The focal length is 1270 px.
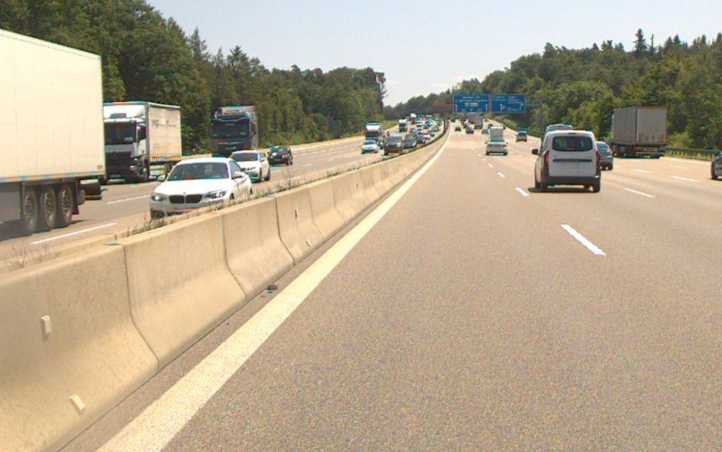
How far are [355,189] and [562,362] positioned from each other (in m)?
18.7

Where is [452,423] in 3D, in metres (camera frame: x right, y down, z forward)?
(0.50, 1.03, 6.99)

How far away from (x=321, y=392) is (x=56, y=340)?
1669 mm

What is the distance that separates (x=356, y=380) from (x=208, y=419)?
52.6 inches

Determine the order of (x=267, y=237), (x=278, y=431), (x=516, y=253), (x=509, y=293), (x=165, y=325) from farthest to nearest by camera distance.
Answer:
(x=516, y=253) → (x=267, y=237) → (x=509, y=293) → (x=165, y=325) → (x=278, y=431)

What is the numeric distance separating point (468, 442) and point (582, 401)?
1.22 m

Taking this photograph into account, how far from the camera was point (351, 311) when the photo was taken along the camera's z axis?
37.8 ft

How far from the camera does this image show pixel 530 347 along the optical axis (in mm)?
9449

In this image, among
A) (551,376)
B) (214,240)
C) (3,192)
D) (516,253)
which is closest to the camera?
(551,376)

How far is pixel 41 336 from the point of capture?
6.75m

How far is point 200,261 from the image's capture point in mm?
10849

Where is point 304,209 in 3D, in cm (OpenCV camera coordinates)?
(-78, -23, 1804)

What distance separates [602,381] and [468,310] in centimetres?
360

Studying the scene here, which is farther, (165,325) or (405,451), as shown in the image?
(165,325)

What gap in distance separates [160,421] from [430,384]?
1821 millimetres

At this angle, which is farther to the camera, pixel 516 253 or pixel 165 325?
pixel 516 253

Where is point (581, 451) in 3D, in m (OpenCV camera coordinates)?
(1.10, 1.07, 6.31)

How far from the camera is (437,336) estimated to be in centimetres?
999

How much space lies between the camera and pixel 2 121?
83.5 ft

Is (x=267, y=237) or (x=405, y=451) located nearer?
(x=405, y=451)

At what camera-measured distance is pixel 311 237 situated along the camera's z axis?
17.8 m

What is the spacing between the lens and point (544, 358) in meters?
8.94

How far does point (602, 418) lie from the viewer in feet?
23.1
